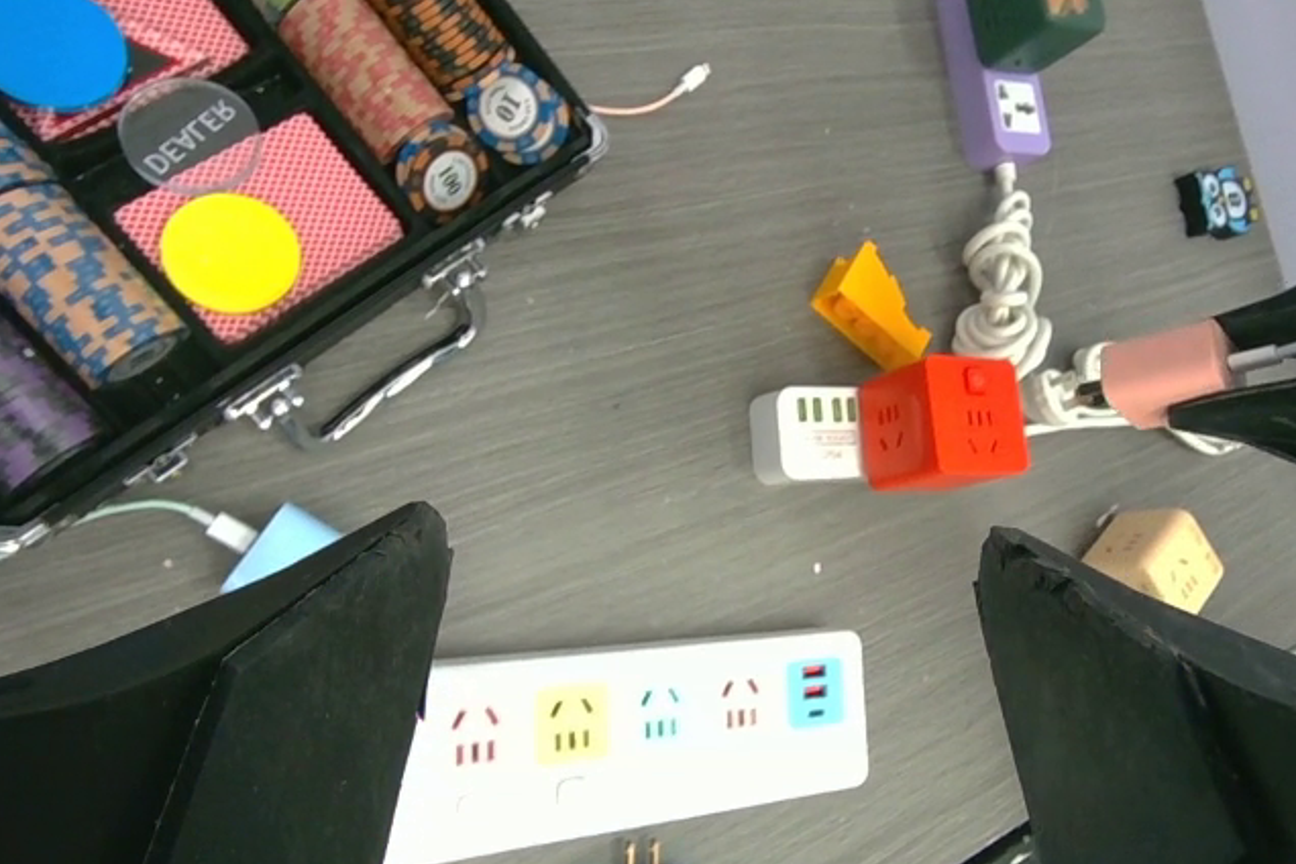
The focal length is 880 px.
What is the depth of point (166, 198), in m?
0.348
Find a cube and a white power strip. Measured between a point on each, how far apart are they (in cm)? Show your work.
Cube: at (940, 408), depth ≈ 42.4 cm
White power strip: at (610, 740), depth ≈ 39.3 cm
Gap across the image ≈ 21.5 cm
Depth gap = 42.4 − 39.3 = 3.1 cm
Total distance = √(gap across the image² + depth gap²) = √(21.5² + 3.1²) = 21.7 cm
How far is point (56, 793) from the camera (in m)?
0.060
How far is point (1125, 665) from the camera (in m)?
0.095
